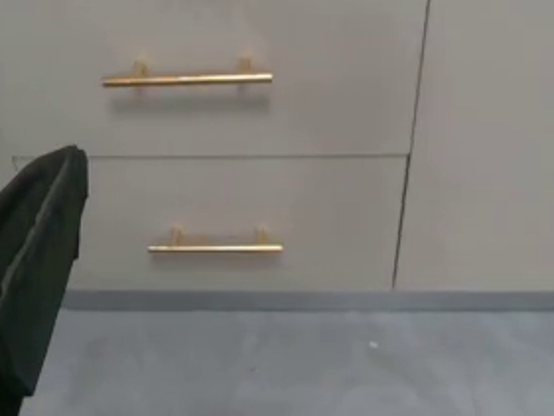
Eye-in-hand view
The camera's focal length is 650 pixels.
Along the camera's viewing axis, the drawers located at (190, 42) is 23.0 inches out.
Along the camera's viewing axis, the point at (280, 14) is 22.0 inches out.
The depth of the point at (119, 52) is 23.3 inches.
Depth-wise, the point at (353, 334) exceeds the point at (172, 68) by 9.6 inches.
The 3D distance between the point at (296, 312) and the drawers located at (190, 42) comes to 16.6 inches.
